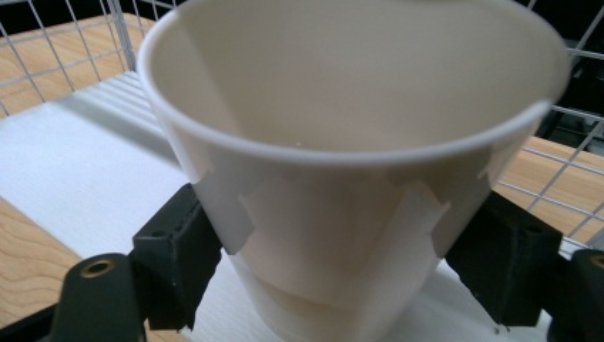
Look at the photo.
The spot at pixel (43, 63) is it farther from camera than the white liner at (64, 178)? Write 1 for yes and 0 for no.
1
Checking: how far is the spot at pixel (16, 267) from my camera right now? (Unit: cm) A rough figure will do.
16 cm.
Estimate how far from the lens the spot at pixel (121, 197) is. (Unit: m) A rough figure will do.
0.18 m.
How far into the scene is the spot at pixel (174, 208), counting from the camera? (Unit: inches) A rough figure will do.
3 in.
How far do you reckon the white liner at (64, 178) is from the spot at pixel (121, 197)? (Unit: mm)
43 mm.
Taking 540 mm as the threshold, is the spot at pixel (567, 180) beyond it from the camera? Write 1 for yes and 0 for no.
0
